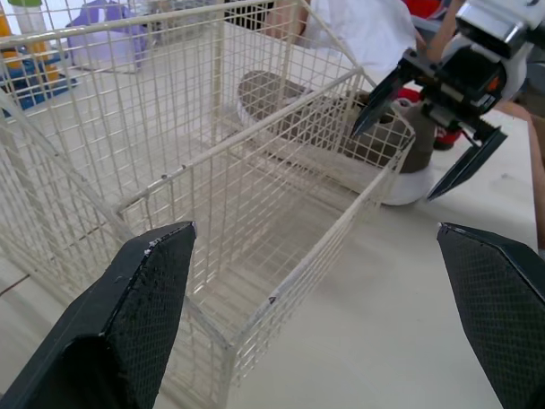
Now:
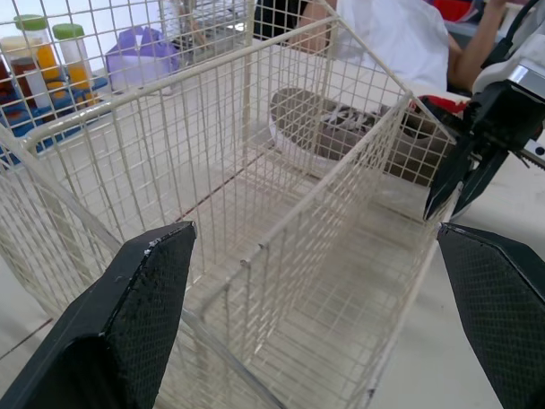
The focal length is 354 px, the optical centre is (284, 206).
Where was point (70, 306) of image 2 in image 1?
on the gripper
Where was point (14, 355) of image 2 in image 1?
out of view
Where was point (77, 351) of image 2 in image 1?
on the gripper
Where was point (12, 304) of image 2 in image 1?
out of view
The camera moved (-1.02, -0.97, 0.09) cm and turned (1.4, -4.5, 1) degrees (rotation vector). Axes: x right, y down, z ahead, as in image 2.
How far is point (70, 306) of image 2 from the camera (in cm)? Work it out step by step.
In image 1: it moves with the camera, so can't triangulate
Estimated depth ≈ 6.3 cm
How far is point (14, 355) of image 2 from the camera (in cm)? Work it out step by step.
In image 1: out of view, so can't triangulate
Estimated depth ≈ 23.8 cm
